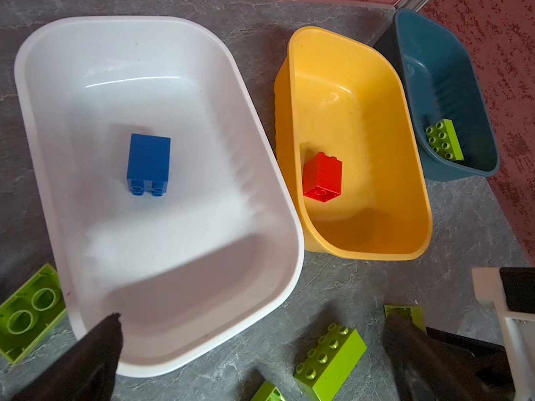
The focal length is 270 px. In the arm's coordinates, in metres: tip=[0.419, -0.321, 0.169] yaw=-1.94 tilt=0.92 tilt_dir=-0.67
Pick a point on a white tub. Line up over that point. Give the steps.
White tub: at (189, 260)
Spot straight below the gripper: (186, 311)
Gap right in the picture: about -0.001 m
Gap up in the picture: about 0.038 m
Picture right, in the arm's axes = (cos(yaw), sin(yaw)) = (cos(-1.94), sin(-1.94)) = (-0.361, -0.933)
Picture up, in the arm's axes = (-sin(yaw), cos(yaw)) = (0.933, -0.361)
Move = gap right * picture right + gap up * picture up = -0.001 * (-0.361, -0.933) + 0.038 * (0.933, -0.361) = (0.036, -0.013) m
Target = tip + move = (0.419, -0.321) + (0.036, -0.013) = (0.455, -0.334) m
Distance to move = sqrt(0.036^2 + (-0.013)^2) = 0.038 m
Lined up to begin with (within 0.02 m)? 0.038 >= 0.02, so no
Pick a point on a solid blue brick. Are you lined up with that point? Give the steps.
Solid blue brick: at (150, 147)
Spot straight below the gripper: (186, 311)
Gap right in the picture: about -0.046 m
Gap up in the picture: about 0.119 m
Picture right, in the arm's axes = (cos(yaw), sin(yaw)) = (cos(-1.94), sin(-1.94)) = (-0.361, -0.933)
Picture up, in the arm's axes = (-sin(yaw), cos(yaw)) = (0.933, -0.361)
Move = gap right * picture right + gap up * picture up = -0.046 * (-0.361, -0.933) + 0.119 * (0.933, -0.361) = (0.128, 0.000) m
Target = tip + move = (0.419, -0.321) + (0.128, 0.000) = (0.547, -0.321) m
Distance to move = sqrt(0.128^2 + 0.000^2) = 0.128 m
Lined up (within 0.02 m)? 0.128 >= 0.02, so no
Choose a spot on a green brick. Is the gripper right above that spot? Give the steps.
Green brick: at (333, 359)
Spot straight below the gripper: (186, 311)
Gap right in the picture: about 0.125 m
Gap up in the picture: about -0.037 m
Picture right, in the arm's axes = (cos(yaw), sin(yaw)) = (cos(-1.94), sin(-1.94)) = (-0.361, -0.933)
Picture up, in the arm's axes = (-sin(yaw), cos(yaw)) = (0.933, -0.361)
Move = gap right * picture right + gap up * picture up = 0.125 * (-0.361, -0.933) + (-0.037) * (0.933, -0.361) = (-0.080, -0.103) m
Target = tip + move = (0.419, -0.321) + (-0.080, -0.103) = (0.339, -0.424) m
Distance to move = sqrt((-0.080)^2 + (-0.103)^2) = 0.130 m
Lined up (within 0.02 m)? 0.130 >= 0.02, so no
